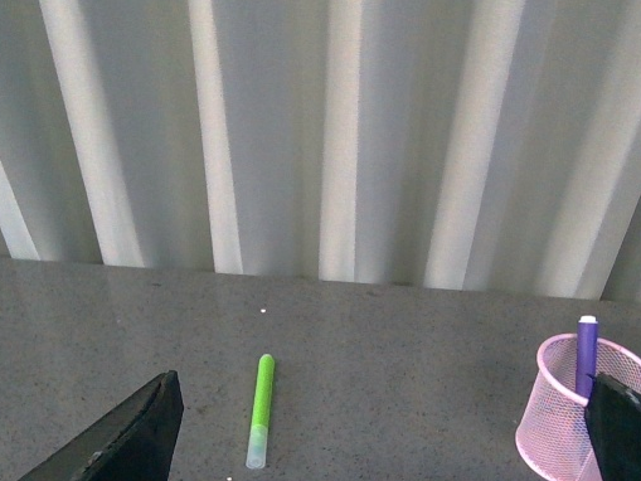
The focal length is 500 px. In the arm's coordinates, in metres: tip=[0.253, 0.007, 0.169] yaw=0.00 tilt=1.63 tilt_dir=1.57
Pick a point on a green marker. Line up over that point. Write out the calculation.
Green marker: pixel (260, 428)
Spot straight below the gripper: below the image
Error right in the image ~ -0.066 m
Error up in the image ~ 0.256 m
Image right, in the arm's axes = (cos(yaw), sin(yaw)) = (cos(0.00), sin(0.00)) = (1.000, 0.000)
Image up, in the arm's axes = (-sin(yaw), cos(yaw)) = (0.000, 1.000)
Move = error right * image right + error up * image up = -0.066 * (1.000, 0.000) + 0.256 * (0.000, 1.000) = (-0.066, 0.256) m
Goal = tip + move = (0.253, 0.007) + (-0.066, 0.256) = (0.187, 0.263) m
Length of the move = sqrt((-0.066)**2 + 0.256**2) = 0.264 m
Lined up already (within 0.02 m)? 0.264 >= 0.02, so no
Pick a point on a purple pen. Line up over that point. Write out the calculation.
Purple pen: pixel (587, 328)
Spot straight below the gripper: below the image
Error right in the image ~ 0.204 m
Error up in the image ~ 0.271 m
Image right, in the arm's axes = (cos(yaw), sin(yaw)) = (cos(0.00), sin(0.00)) = (1.000, 0.000)
Image up, in the arm's axes = (-sin(yaw), cos(yaw)) = (0.000, 1.000)
Move = error right * image right + error up * image up = 0.204 * (1.000, 0.000) + 0.271 * (0.000, 1.000) = (0.204, 0.271) m
Goal = tip + move = (0.253, 0.007) + (0.204, 0.271) = (0.457, 0.278) m
Length of the move = sqrt(0.204**2 + 0.271**2) = 0.339 m
Lined up already (within 0.02 m)? 0.339 >= 0.02, so no
